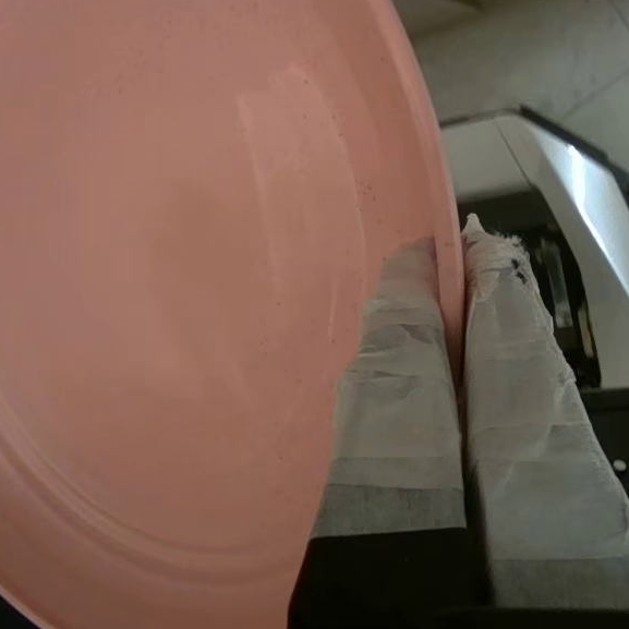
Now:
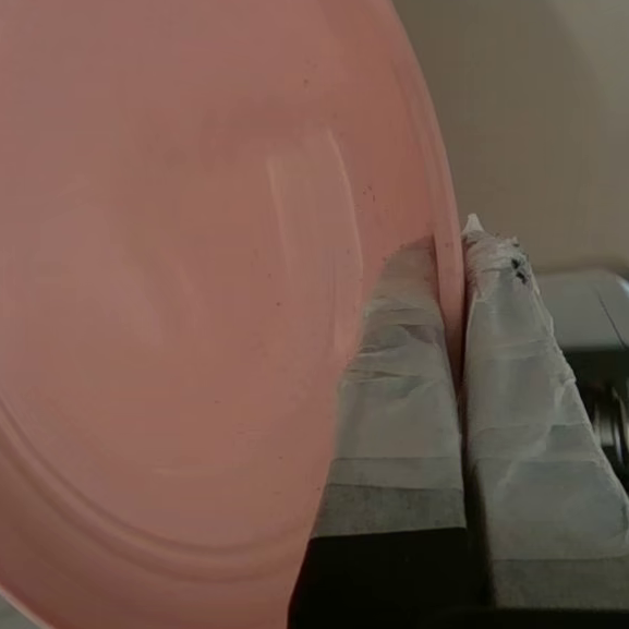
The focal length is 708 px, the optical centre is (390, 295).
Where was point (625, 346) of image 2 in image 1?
[535, 190]
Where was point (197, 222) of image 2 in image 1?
out of view
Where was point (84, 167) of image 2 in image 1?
out of view
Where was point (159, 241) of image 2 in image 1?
out of view
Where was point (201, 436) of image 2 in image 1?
out of view
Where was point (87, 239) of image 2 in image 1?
out of view
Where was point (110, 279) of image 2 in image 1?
out of view
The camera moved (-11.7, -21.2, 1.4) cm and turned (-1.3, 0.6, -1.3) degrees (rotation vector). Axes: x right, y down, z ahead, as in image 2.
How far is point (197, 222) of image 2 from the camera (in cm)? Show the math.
Same point in image 1: out of view, so can't triangulate
Depth by eye ≈ 20.1 cm
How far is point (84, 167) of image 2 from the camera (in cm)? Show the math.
Same point in image 1: out of view, so can't triangulate
Depth by eye ≈ 20.5 cm
